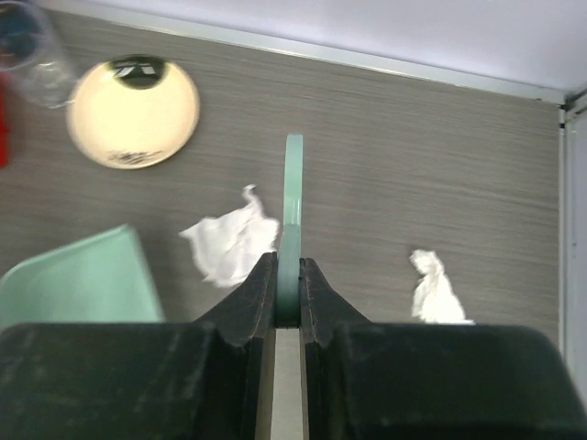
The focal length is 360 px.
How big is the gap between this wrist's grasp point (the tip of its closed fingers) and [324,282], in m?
0.042

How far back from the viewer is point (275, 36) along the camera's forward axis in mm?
486

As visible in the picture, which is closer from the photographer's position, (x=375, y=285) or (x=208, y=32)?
(x=375, y=285)

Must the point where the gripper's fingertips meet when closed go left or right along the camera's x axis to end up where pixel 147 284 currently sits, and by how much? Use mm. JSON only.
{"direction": "left", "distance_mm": 147}

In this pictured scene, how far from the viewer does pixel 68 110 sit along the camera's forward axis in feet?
1.451

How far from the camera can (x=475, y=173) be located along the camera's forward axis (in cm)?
45.8

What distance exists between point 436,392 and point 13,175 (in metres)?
0.526

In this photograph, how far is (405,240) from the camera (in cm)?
43.4

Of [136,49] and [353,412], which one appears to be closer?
[353,412]

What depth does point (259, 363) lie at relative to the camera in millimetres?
67

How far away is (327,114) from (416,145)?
121 mm

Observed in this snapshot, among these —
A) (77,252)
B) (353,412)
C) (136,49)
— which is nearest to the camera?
(353,412)

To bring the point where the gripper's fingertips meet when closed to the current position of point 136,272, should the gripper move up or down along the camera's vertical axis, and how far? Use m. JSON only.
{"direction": "down", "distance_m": 0.036}

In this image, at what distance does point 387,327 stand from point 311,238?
15.47 inches

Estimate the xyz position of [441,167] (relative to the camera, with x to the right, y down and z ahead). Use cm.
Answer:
(18.7, -6.7, 45.7)

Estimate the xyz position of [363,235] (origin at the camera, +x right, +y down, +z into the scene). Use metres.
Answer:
(0.083, 0.019, 0.432)

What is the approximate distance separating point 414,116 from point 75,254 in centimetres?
42.3

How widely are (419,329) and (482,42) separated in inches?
20.69

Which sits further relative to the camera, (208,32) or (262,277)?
(208,32)

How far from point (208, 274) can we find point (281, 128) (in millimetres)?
200

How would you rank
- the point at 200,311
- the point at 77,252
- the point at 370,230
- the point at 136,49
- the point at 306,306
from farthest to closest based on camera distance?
the point at 136,49, the point at 370,230, the point at 200,311, the point at 77,252, the point at 306,306

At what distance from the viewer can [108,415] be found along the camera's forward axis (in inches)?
1.15

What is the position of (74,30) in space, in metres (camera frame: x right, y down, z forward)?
(-0.289, -0.248, 0.466)

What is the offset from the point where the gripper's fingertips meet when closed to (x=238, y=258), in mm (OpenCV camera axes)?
(-62, 26, 265)

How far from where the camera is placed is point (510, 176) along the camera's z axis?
461mm

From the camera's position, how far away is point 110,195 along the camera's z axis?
0.424 m

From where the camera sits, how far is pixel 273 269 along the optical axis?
0.121 m
